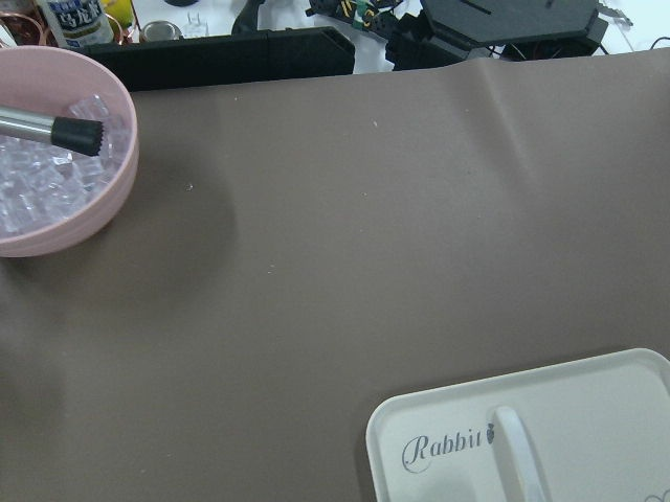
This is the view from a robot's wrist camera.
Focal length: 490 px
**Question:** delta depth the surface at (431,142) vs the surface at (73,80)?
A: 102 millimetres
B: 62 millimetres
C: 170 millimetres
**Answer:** A

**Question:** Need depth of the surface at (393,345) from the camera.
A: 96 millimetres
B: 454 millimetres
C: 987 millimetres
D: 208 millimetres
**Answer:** B

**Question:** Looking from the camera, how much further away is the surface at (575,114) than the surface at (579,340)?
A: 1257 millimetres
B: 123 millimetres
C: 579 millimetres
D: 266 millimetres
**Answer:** B

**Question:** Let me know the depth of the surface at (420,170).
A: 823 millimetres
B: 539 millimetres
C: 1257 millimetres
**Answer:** B

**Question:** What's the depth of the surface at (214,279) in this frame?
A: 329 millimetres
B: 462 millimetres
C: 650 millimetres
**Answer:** B

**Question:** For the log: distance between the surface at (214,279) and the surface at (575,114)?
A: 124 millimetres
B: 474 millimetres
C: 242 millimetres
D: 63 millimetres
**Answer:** B

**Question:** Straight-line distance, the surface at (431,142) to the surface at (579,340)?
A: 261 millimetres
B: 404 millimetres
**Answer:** A

